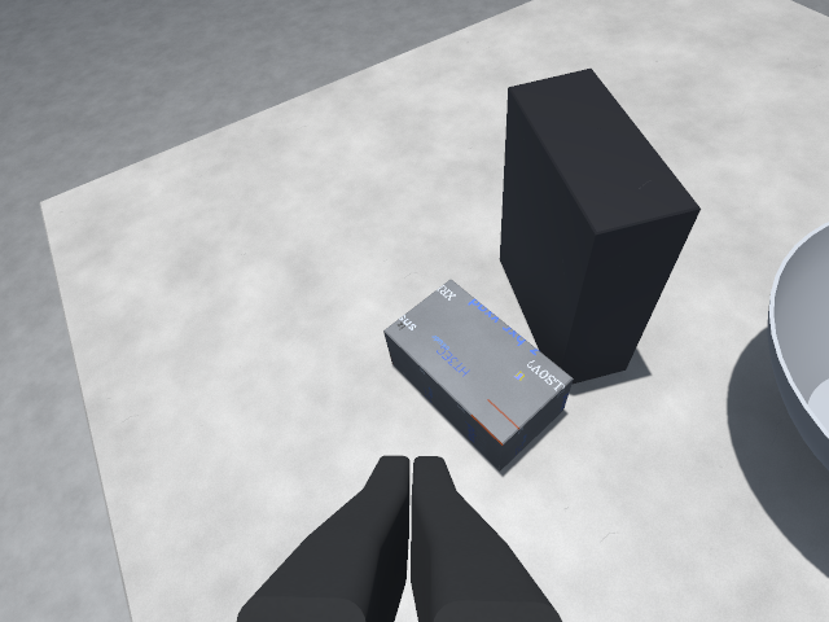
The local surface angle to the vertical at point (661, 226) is 0 deg.
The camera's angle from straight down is 35 deg.
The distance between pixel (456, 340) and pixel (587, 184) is 118 mm.
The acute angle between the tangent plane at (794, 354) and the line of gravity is 35 deg.
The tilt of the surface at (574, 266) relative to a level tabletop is 90 deg.
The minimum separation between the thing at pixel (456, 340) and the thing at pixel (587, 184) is 8 mm.
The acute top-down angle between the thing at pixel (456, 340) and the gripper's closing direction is 48 deg.
